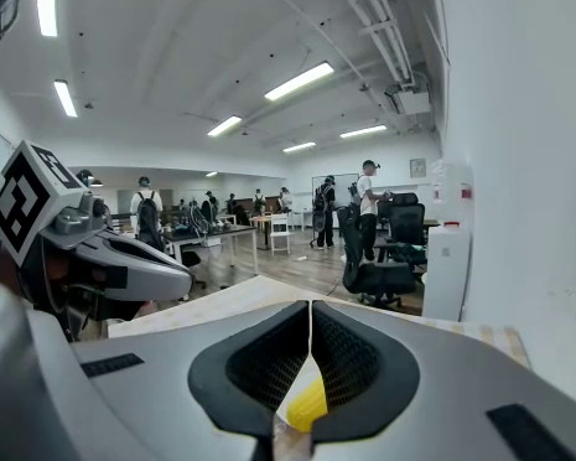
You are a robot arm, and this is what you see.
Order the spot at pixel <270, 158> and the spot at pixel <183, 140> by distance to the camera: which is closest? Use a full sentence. Out of the spot at pixel <270, 158> and the spot at pixel <183, 140>, closest to the camera is the spot at pixel <183, 140>.
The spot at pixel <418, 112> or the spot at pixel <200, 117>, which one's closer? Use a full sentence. Of the spot at pixel <418, 112> and the spot at pixel <200, 117>, the one nearer the lens is the spot at pixel <418, 112>.
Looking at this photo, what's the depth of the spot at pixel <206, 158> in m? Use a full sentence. The z-distance from the camera to the spot at pixel <206, 158> is 3.8 m.
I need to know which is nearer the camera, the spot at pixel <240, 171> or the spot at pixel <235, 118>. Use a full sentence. Between the spot at pixel <240, 171> and the spot at pixel <235, 118>, the one closer to the camera is the spot at pixel <235, 118>.
